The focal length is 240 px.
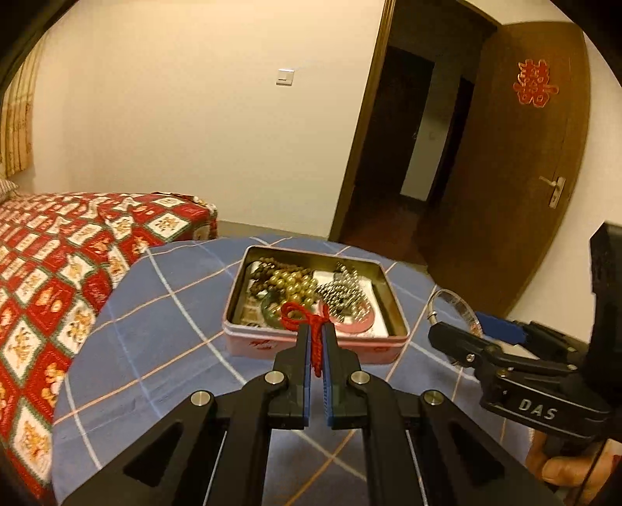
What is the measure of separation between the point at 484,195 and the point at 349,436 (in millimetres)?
1464

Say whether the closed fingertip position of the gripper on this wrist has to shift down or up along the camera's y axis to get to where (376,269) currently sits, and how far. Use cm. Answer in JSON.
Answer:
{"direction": "up", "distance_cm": 3.3}

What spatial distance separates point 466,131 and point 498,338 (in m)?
1.750

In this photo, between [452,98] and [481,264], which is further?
[452,98]

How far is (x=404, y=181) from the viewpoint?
2.877 metres

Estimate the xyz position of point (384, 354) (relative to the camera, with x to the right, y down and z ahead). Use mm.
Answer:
(78, 95, 245)

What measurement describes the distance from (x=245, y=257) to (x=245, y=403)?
0.259 meters

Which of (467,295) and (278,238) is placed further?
(467,295)

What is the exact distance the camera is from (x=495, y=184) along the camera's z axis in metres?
1.003

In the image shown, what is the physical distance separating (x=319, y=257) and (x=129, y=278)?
283mm

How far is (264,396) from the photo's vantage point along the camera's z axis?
0.228 feet

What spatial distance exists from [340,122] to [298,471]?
1.397 metres

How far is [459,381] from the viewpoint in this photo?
0.242 meters

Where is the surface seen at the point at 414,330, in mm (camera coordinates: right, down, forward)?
(143, 87, 309)

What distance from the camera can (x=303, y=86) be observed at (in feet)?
3.334

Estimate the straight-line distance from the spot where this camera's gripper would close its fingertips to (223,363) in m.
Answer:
0.147

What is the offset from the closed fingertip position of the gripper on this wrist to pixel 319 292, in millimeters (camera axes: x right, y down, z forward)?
(8, -4, 183)

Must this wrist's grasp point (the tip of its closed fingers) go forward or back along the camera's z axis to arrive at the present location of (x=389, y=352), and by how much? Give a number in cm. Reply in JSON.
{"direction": "forward", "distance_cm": 11.2}

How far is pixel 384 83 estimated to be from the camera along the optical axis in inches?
83.28

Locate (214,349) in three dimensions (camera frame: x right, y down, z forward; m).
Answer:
(-0.108, 0.088, 0.234)

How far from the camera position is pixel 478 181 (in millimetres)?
1157

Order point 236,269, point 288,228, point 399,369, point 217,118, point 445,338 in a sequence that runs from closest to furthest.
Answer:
point 445,338 → point 399,369 → point 236,269 → point 217,118 → point 288,228

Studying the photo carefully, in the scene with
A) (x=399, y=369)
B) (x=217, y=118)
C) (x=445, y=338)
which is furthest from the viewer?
(x=217, y=118)

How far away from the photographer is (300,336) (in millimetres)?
104

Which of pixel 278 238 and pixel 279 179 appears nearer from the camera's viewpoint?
pixel 278 238

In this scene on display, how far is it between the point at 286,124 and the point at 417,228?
1.827 metres

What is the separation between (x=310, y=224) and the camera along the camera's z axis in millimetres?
1516
